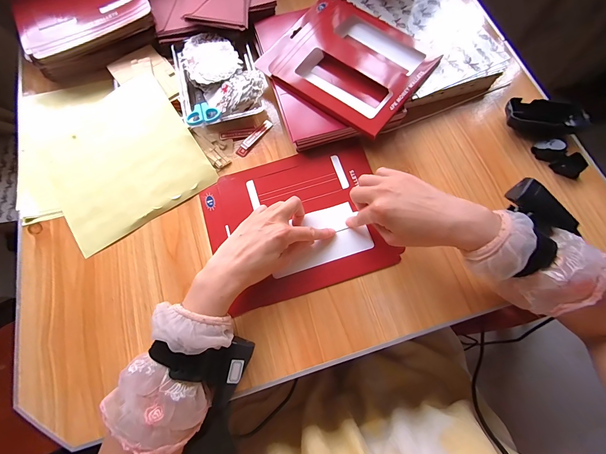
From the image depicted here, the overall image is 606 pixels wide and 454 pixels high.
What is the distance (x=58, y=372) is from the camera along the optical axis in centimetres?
35.4

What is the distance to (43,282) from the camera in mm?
389

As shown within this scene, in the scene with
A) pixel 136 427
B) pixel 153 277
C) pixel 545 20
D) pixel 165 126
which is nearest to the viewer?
pixel 136 427

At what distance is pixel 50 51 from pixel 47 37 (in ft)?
0.078

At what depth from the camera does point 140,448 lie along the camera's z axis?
0.259m

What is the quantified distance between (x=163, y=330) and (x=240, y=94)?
0.339 m

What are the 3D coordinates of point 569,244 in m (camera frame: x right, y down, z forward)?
(0.274, 0.018, 0.298)

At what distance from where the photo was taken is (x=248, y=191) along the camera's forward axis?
0.431m

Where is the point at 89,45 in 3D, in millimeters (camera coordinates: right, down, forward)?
(-345, -292, 465)

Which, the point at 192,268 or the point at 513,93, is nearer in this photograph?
the point at 192,268

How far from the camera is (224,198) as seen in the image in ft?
1.406

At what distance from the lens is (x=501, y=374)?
1017mm

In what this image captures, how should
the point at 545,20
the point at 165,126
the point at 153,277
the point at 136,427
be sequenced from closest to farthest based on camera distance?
the point at 136,427, the point at 153,277, the point at 165,126, the point at 545,20

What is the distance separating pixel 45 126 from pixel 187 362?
1.496 ft

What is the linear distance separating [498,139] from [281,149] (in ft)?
1.116

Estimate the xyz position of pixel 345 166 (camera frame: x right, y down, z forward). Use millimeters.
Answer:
(65, -93, 445)

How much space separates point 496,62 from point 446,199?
0.318 meters

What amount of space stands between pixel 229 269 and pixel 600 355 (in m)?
0.418

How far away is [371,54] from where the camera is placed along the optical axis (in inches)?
18.78

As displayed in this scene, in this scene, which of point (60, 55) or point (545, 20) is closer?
point (60, 55)

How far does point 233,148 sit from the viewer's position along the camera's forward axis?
0.455m

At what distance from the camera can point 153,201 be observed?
418 mm

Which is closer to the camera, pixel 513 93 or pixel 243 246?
pixel 243 246
